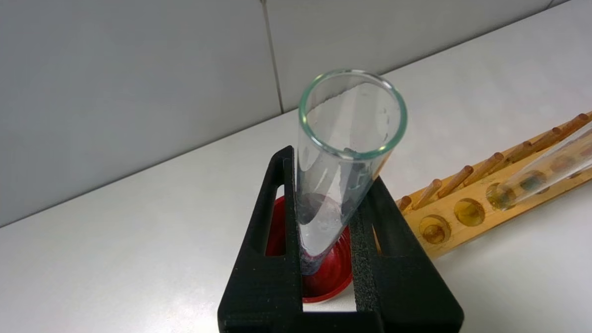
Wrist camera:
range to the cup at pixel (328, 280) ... 28.2 cm
